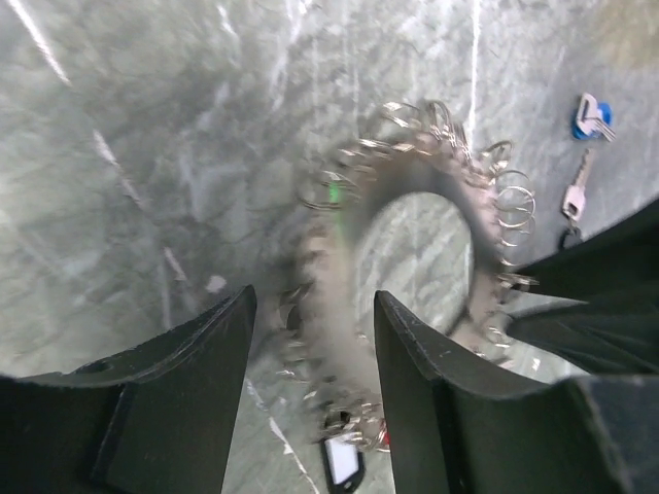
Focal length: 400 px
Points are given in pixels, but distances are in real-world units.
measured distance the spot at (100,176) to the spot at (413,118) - 13 cm
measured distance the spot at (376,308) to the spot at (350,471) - 10 cm
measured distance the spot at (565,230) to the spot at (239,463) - 25 cm
